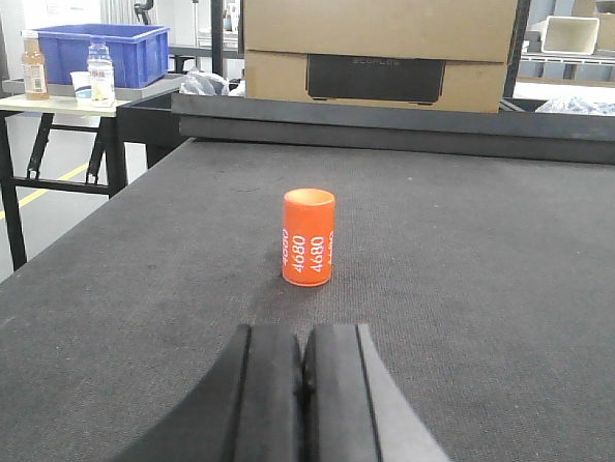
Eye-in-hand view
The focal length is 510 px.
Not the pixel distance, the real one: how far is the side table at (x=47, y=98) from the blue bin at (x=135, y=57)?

About 28.8 centimeters

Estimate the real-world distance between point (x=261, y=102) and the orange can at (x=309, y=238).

About 55.4 centimeters

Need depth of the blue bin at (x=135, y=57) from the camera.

About 149.6 centimeters

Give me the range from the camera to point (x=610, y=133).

About 92.7 centimeters

